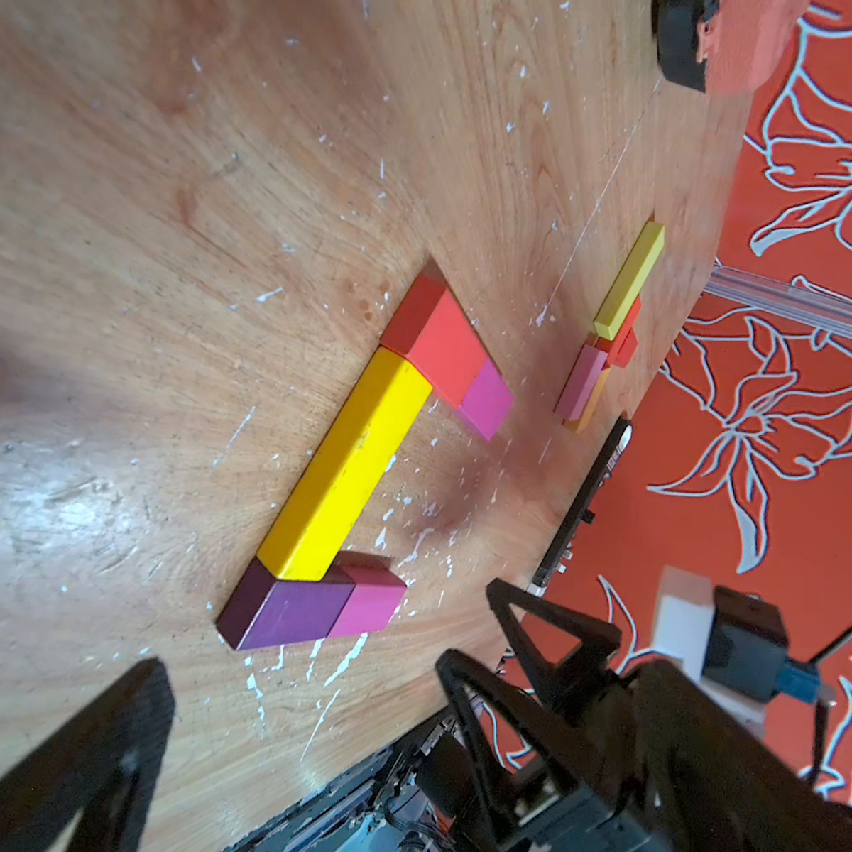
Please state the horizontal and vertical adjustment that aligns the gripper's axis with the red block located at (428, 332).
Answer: right: 1.1 centimeters / up: 3.1 centimeters
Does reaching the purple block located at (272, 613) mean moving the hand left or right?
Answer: left
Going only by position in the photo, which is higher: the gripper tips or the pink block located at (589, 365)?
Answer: the pink block located at (589, 365)
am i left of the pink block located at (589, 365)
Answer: yes
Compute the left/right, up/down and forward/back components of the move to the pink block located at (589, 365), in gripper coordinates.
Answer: right: 15.5 centimeters / down: 5.7 centimeters / forward: 30.4 centimeters
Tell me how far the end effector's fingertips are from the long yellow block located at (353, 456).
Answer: 9.2 centimeters
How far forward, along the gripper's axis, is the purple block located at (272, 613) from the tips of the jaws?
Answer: 6.7 centimeters
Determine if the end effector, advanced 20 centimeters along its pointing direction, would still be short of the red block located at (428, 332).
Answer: no
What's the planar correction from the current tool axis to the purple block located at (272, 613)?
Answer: left: 4.8 centimeters / down: 5.7 centimeters
